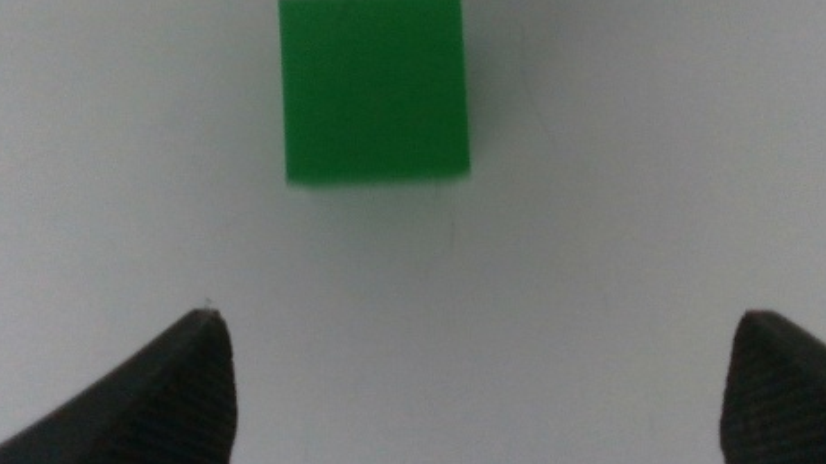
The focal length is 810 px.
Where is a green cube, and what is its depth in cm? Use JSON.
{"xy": [371, 43], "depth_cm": 21.9}
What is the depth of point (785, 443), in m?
0.10
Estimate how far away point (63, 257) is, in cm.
26.3
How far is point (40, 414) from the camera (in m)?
0.26
